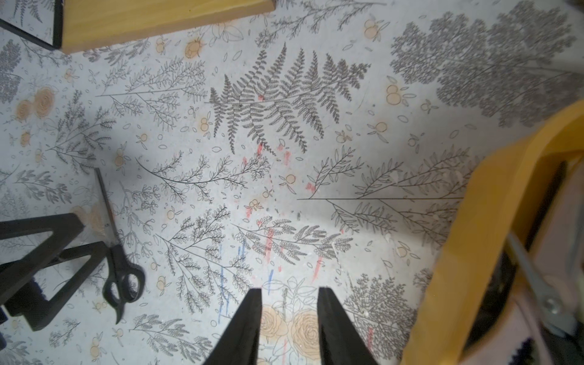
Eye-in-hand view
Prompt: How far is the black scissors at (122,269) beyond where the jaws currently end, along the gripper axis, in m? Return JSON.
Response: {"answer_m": 0.094}

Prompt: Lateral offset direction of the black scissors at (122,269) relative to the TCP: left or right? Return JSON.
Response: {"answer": "left"}

